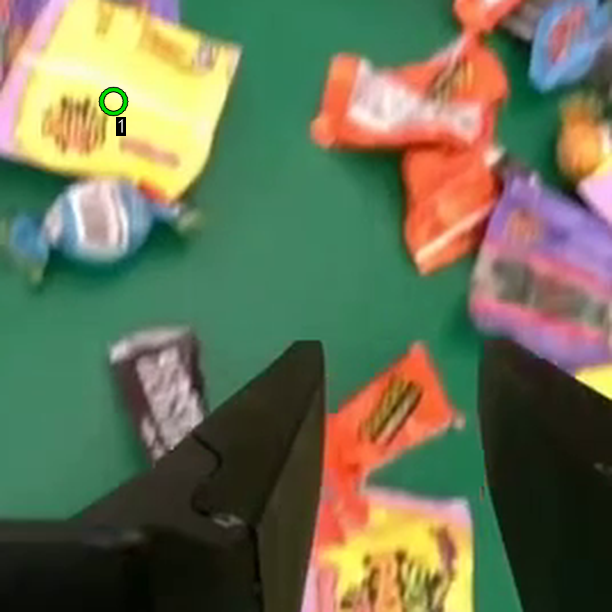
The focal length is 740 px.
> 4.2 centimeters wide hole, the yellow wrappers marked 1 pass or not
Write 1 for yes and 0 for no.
0
